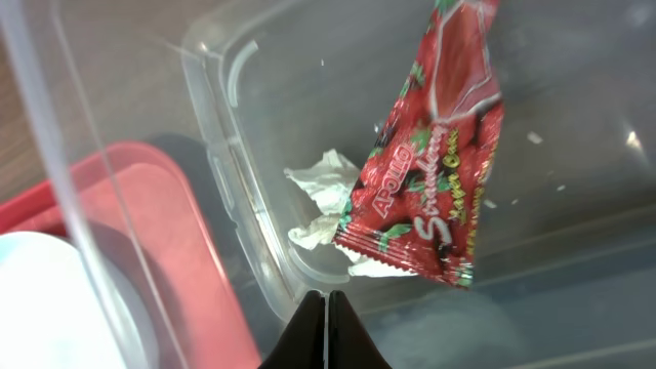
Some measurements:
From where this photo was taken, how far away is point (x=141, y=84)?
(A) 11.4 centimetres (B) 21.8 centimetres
(B) 21.8 centimetres
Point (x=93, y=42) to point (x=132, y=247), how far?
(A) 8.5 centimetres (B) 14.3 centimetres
(B) 14.3 centimetres
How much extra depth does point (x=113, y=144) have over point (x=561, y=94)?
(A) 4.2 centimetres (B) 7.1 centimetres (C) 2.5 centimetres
(B) 7.1 centimetres
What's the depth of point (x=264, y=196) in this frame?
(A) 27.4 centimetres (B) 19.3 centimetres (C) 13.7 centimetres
(B) 19.3 centimetres
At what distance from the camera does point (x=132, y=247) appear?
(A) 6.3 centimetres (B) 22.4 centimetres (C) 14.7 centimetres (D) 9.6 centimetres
(B) 22.4 centimetres
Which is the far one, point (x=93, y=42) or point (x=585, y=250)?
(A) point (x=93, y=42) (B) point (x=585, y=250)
(A) point (x=93, y=42)
